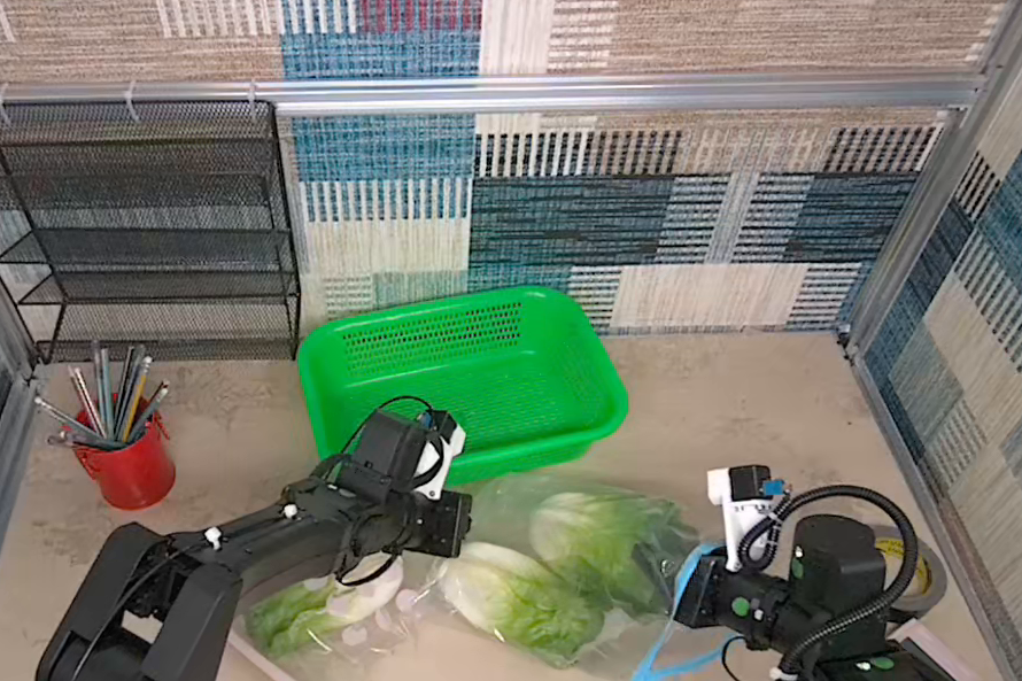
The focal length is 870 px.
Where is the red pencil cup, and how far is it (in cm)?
(137, 474), 106.0 cm
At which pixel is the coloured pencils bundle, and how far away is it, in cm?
(129, 411), 102.4 cm
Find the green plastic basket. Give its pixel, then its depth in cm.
(517, 374), 119.0 cm
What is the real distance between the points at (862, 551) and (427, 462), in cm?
39.3
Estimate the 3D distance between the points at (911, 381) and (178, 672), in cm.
104.1
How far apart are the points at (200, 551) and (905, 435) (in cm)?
100.3
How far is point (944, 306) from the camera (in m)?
1.074
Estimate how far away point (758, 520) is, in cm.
75.3
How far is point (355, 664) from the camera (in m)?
0.872
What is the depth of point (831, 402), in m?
1.159
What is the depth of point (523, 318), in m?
1.171
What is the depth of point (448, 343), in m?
1.179
